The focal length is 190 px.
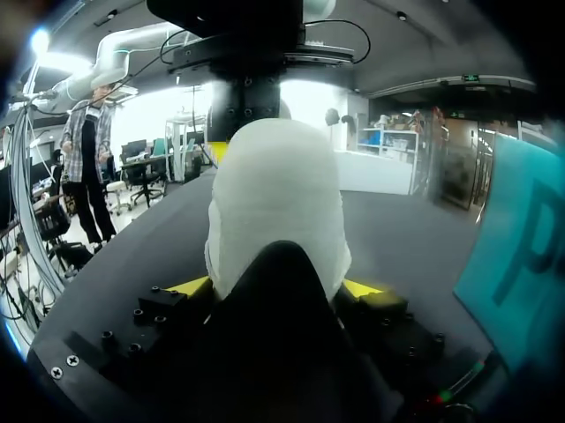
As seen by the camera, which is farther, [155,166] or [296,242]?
[155,166]

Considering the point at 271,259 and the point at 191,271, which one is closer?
the point at 271,259

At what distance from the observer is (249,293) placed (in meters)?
0.070

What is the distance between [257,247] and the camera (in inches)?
2.89

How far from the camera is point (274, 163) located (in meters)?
0.070

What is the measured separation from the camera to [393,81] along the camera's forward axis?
2803mm

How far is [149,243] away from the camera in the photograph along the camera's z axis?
191 millimetres

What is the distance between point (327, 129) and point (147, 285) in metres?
5.105

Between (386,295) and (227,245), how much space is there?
0.258 feet

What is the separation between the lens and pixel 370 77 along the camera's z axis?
10.709ft

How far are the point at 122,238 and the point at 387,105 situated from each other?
5676 millimetres

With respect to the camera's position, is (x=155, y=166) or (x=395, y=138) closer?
(x=155, y=166)

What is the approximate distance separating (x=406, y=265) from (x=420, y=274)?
0.021m

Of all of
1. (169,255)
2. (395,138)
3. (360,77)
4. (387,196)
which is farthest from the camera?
(360,77)

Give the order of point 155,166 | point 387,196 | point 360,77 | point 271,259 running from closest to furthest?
point 271,259 → point 387,196 → point 155,166 → point 360,77

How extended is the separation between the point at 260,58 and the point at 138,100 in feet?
16.693

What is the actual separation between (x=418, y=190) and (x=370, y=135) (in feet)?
6.737

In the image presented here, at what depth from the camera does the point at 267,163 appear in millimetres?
69

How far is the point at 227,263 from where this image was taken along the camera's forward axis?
77 millimetres

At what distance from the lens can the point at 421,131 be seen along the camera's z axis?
7.642 ft

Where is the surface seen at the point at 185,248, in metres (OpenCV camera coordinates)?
(-0.102, 0.039, 0.189)

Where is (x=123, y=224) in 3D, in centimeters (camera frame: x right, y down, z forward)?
(-202.1, 13.6, 184.4)

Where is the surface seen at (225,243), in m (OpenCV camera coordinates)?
(-0.021, 0.012, 0.076)
